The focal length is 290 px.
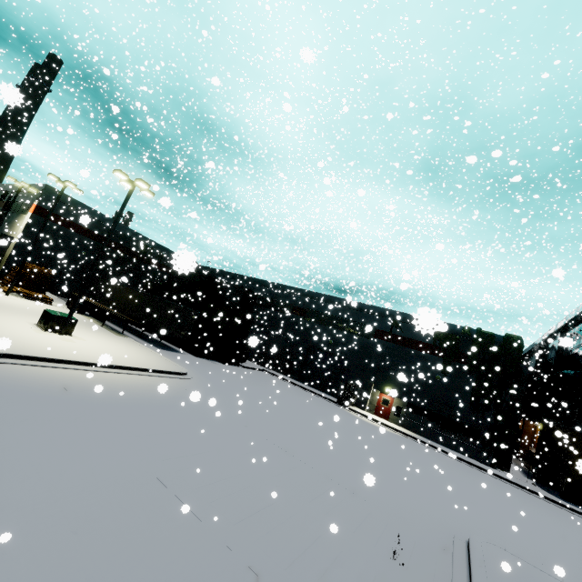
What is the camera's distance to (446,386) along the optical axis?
88.7 ft

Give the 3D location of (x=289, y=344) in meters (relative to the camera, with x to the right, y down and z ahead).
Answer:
(-0.17, 6.60, 36.12)

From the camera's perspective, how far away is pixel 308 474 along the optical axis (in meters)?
10.6

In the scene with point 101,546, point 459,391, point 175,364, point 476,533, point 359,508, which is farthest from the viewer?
point 459,391

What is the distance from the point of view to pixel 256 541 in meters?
6.27

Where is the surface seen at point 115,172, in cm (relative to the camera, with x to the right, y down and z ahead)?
(-1010, -685, 1680)

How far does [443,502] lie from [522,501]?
9603 millimetres

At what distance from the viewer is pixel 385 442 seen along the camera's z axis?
66.1 ft

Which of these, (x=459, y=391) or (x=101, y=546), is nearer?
(x=101, y=546)

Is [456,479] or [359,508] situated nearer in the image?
[359,508]

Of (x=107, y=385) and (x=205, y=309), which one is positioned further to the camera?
(x=205, y=309)

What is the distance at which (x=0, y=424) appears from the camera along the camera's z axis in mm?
7090

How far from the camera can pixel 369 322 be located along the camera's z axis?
1276 inches

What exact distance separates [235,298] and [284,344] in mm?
9128

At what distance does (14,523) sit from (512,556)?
13.2m

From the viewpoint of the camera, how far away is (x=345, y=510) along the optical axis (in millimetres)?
8930

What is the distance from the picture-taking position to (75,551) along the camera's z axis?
4.61 metres

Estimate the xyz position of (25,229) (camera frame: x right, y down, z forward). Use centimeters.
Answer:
(-2782, -642, 3044)

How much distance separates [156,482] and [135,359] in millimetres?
11423

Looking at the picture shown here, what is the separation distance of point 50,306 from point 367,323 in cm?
3008

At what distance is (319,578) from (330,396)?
26708 millimetres

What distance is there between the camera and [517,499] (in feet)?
58.0

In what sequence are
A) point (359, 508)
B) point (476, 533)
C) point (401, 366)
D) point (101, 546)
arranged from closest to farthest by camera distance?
point (101, 546) < point (359, 508) < point (476, 533) < point (401, 366)
